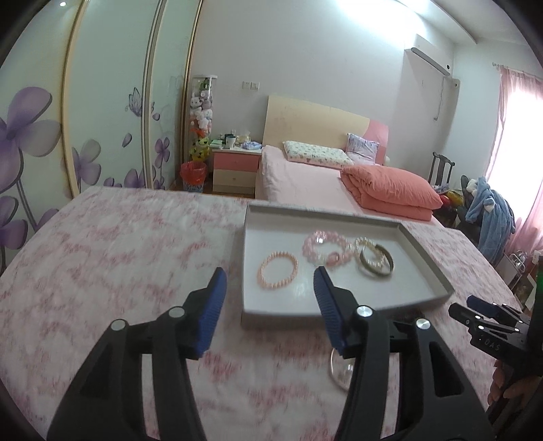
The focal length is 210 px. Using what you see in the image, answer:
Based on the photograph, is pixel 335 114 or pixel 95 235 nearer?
pixel 95 235

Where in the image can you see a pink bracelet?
(279, 270)

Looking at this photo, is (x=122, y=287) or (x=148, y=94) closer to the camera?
(x=122, y=287)

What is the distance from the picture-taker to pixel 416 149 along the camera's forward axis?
225.2 centimetres

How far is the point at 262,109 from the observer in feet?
6.430

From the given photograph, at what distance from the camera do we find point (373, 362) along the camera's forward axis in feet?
0.155

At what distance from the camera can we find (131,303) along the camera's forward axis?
0.599 ft

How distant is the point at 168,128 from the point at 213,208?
5.444ft

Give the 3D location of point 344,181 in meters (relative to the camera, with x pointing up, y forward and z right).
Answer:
(0.304, 1.524, 0.573)

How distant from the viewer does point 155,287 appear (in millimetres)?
212

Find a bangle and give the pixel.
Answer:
[377, 265]

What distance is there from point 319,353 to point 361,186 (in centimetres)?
130.8

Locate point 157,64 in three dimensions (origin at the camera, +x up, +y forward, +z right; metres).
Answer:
(1.143, 1.023, -0.821)

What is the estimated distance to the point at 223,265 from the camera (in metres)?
0.265

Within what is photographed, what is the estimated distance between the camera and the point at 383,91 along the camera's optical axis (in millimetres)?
1857

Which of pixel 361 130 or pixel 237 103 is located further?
pixel 361 130

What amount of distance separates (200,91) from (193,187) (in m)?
0.952

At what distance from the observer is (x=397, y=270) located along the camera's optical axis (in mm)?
302

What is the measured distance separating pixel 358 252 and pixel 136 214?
39.6 centimetres
